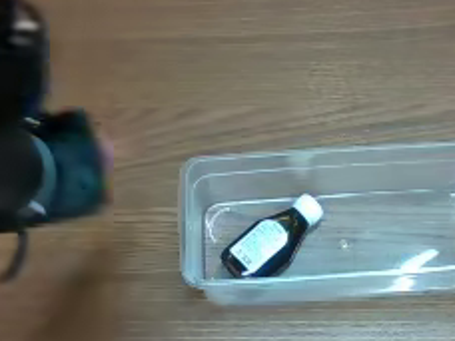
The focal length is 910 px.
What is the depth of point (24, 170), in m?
0.55
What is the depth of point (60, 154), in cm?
59.8
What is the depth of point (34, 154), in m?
0.57
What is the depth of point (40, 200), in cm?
59.2
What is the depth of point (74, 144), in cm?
59.7
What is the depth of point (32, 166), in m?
0.56
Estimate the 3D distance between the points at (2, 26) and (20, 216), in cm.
13.6
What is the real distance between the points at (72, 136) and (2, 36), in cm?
9.7
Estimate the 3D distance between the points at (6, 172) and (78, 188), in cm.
7.5
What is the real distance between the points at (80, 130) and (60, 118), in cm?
1.6
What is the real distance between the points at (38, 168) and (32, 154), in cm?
1.1
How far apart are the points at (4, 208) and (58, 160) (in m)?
0.06
